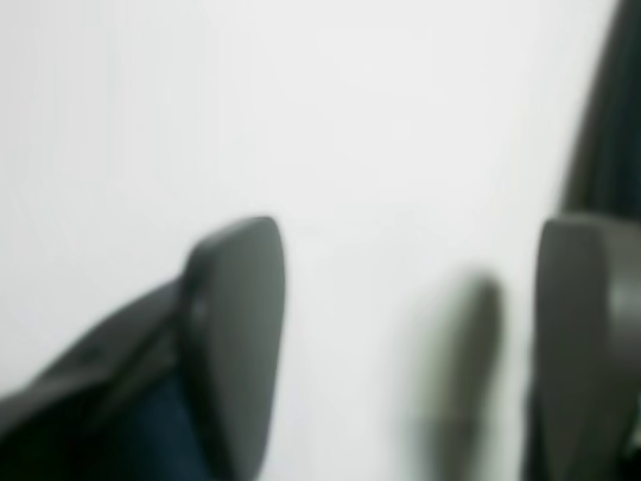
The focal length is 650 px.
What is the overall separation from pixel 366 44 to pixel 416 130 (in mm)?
18

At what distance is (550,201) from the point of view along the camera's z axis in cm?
13.9

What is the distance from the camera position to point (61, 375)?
0.258ft

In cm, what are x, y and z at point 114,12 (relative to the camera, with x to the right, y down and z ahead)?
(-3.2, -3.6, 11.3)

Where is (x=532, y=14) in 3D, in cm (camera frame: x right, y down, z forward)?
(4.2, -4.4, 12.7)

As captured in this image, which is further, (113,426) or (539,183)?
(539,183)

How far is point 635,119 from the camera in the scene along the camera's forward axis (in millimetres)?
135

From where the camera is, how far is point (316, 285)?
0.443 feet

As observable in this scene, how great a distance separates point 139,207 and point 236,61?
0.03 metres

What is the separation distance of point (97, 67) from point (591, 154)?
0.321ft

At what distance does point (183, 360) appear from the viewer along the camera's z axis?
0.09 m

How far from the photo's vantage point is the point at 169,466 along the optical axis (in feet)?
0.29

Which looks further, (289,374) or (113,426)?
(289,374)

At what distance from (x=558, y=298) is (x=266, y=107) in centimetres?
6.2

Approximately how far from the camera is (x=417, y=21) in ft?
0.41

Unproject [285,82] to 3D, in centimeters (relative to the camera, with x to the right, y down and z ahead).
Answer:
(-0.5, -2.8, 12.2)

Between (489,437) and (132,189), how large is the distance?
10.0 cm

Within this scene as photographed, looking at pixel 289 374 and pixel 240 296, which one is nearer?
pixel 240 296

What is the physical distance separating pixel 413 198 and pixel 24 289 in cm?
7.3

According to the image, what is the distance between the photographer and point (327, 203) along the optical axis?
130 millimetres

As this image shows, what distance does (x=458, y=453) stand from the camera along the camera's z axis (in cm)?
15.4
